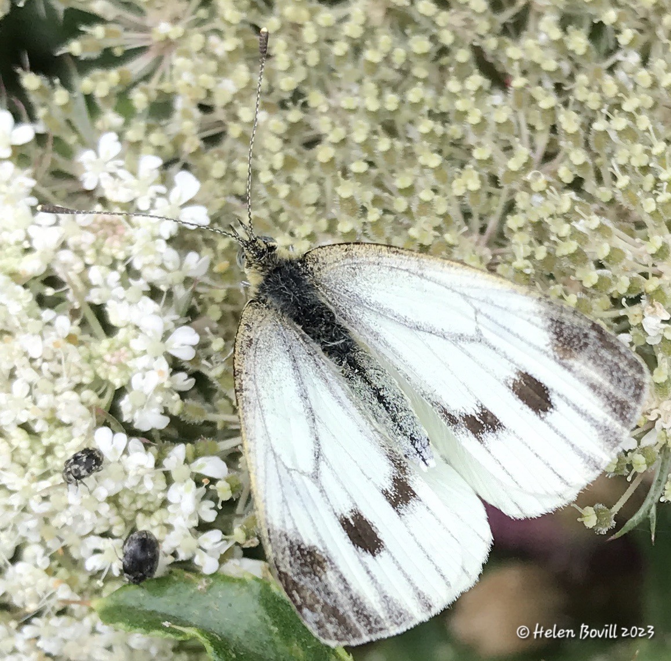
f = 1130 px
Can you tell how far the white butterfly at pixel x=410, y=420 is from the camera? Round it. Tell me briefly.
Around 0.07 metres.

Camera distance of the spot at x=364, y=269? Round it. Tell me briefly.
0.08 metres or so.

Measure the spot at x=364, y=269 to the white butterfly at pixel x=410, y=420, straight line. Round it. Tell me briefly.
~0.01 metres

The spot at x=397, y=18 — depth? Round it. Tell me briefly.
Looks like 0.09 metres.

